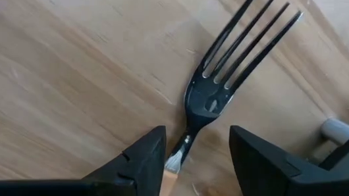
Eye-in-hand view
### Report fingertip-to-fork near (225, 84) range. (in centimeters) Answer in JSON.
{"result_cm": 2.9}

